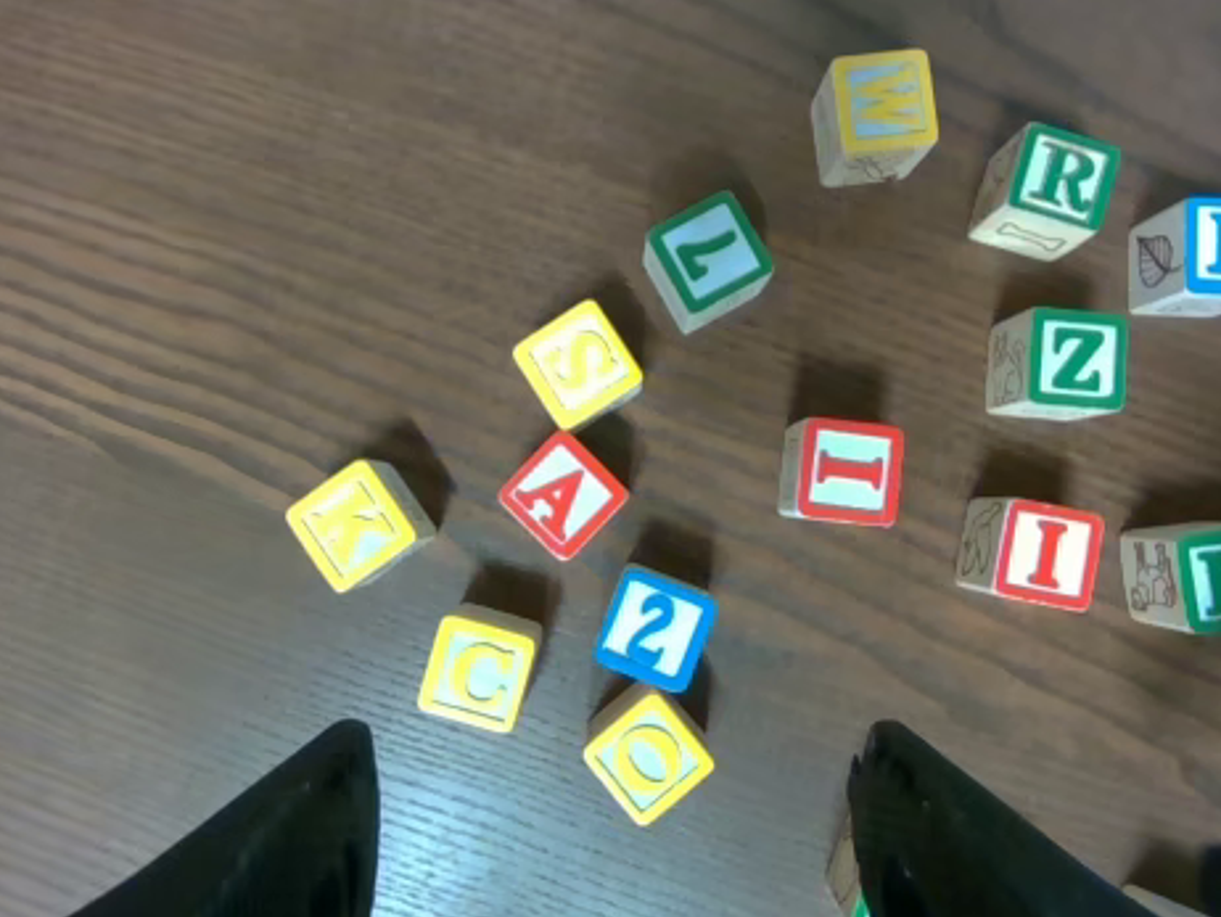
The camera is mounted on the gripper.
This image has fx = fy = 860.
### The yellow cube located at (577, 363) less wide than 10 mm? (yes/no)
no

